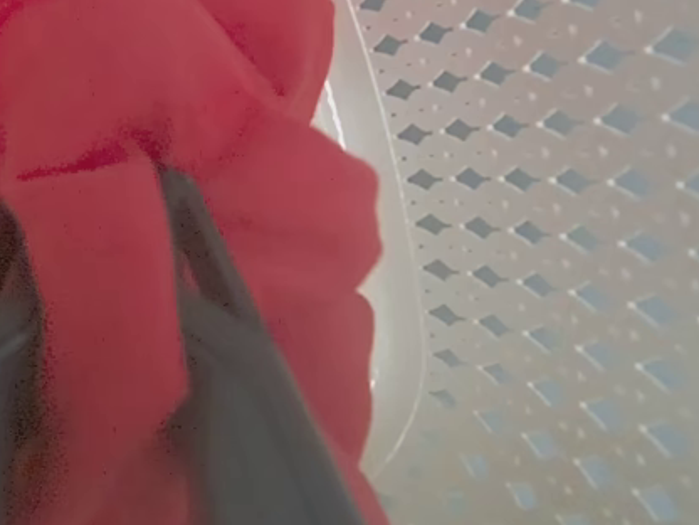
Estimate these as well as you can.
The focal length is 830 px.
I want to know how far the point at x=520, y=106 is from the camera. -> 220 mm
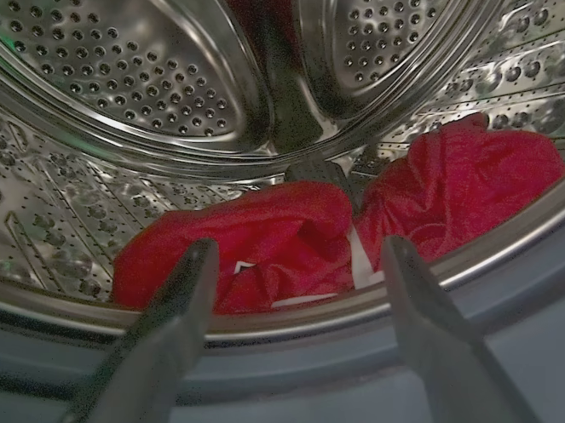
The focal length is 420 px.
I want to know how far the clothes @ x=268, y=223 is from the camera. -> 278 mm
